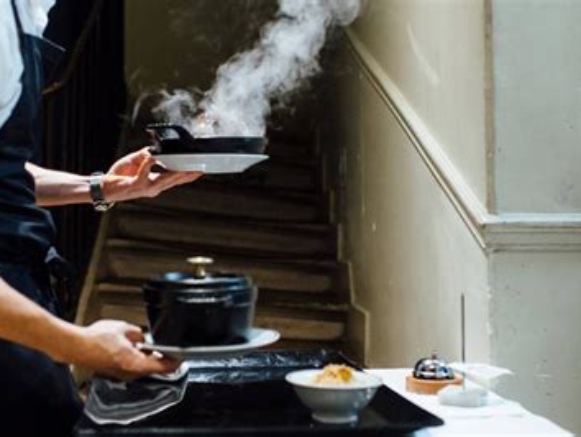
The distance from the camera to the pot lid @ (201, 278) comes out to 1.78 meters.
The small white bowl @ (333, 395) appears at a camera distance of 1.75 meters.
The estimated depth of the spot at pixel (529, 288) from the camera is 2.21 meters.
